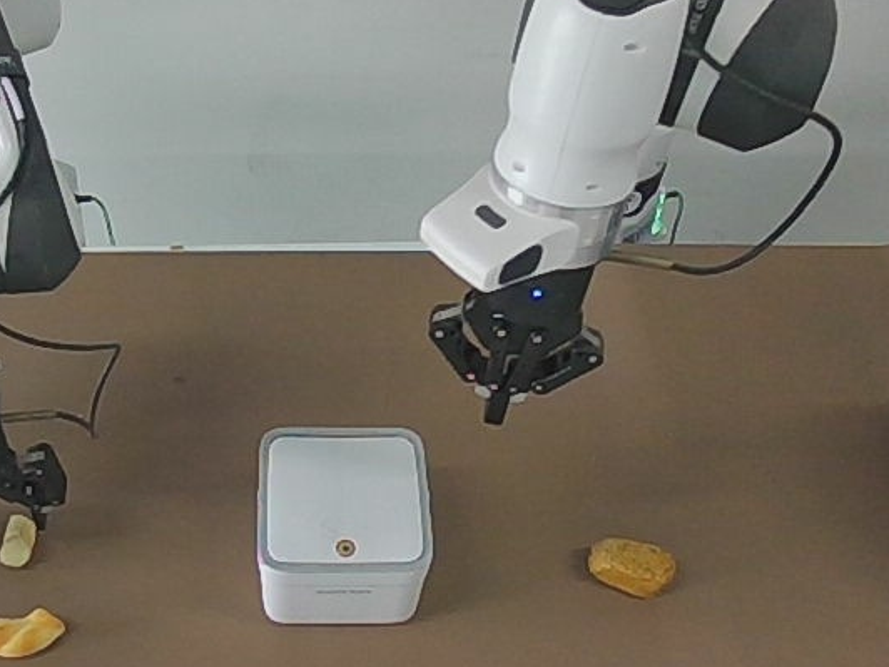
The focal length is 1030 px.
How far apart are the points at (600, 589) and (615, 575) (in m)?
0.022
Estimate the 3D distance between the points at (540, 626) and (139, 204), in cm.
132.7
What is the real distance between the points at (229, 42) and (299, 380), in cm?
84.5
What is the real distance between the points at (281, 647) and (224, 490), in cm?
18.1
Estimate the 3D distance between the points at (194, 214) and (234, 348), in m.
0.936
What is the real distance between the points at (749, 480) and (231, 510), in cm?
53.1
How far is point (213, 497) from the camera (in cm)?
103.5
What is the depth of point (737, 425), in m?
1.097
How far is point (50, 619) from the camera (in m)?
0.933
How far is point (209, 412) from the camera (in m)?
1.101
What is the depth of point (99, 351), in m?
1.152
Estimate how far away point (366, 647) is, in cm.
94.3
